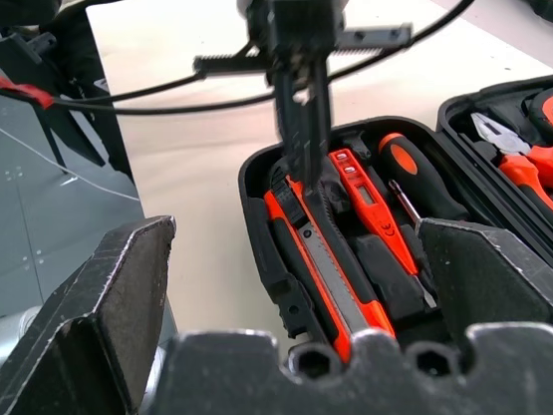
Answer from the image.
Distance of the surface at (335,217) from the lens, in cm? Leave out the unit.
25.0
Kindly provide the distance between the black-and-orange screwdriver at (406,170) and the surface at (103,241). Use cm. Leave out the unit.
22.0
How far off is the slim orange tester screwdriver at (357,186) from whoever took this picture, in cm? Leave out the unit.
25.6
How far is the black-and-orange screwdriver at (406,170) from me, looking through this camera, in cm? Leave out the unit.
25.8
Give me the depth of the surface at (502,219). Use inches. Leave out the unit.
8.8
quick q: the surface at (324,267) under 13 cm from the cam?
no
